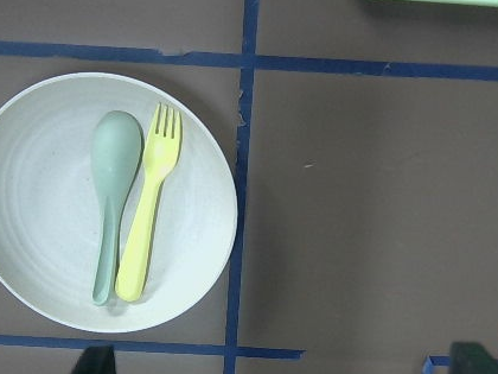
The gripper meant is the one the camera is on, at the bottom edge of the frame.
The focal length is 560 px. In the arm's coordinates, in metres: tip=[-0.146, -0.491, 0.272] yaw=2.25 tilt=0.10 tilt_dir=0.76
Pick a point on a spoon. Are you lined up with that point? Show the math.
Spoon: pixel (116, 144)
Going straight down, the gripper lands at: (260, 165)
Error right in the image ≈ -0.103 m
Error up in the image ≈ 0.022 m
Image right, in the arm's axes = (cos(yaw), sin(yaw)) = (cos(2.25), sin(2.25)) = (-0.628, 0.778)
Image up, in the arm's axes = (-sin(yaw), cos(yaw)) = (-0.778, -0.628)
Move = error right × image right + error up × image up = -0.103 × (-0.628, 0.778) + 0.022 × (-0.778, -0.628) = (0.048, -0.094) m
Goal = tip + move = (-0.146, -0.491) + (0.048, -0.094) = (-0.098, -0.585) m
Distance to move = √(0.048² + (-0.094)²) = 0.106 m
Lined up (within 0.02 m)? 0.106 ≥ 0.02, so no
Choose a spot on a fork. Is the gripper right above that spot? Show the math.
Fork: pixel (164, 138)
Going straight down, the gripper lands at: (260, 165)
Error right in the image ≈ -0.070 m
Error up in the image ≈ 0.025 m
Image right, in the arm's axes = (cos(yaw), sin(yaw)) = (cos(2.25), sin(2.25)) = (-0.628, 0.778)
Image up, in the arm's axes = (-sin(yaw), cos(yaw)) = (-0.778, -0.628)
Move = error right × image right + error up × image up = -0.070 × (-0.628, 0.778) + 0.025 × (-0.778, -0.628) = (0.025, -0.070) m
Goal = tip + move = (-0.146, -0.491) + (0.025, -0.070) = (-0.121, -0.561) m
Distance to move = √(0.025² + (-0.070)²) = 0.074 m
Lined up (within 0.02 m)? 0.074 ≥ 0.02, so no
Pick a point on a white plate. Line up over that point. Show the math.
White plate: pixel (32, 200)
Going straight down, the gripper lands at: (260, 165)
Error right in the image ≈ -0.175 m
Error up in the image ≈ -0.022 m
Image right, in the arm's axes = (cos(yaw), sin(yaw)) = (cos(2.25), sin(2.25)) = (-0.628, 0.778)
Image up, in the arm's axes = (-sin(yaw), cos(yaw)) = (-0.778, -0.628)
Move = error right × image right + error up × image up = -0.175 × (-0.628, 0.778) + (-0.022) × (-0.778, -0.628) = (0.127, -0.122) m
Goal = tip + move = (-0.146, -0.491) + (0.127, -0.122) = (-0.019, -0.613) m
Distance to move = √(0.127² + (-0.122)²) = 0.176 m
Already lined up (within 0.02 m)? 0.176 ≥ 0.02, so no
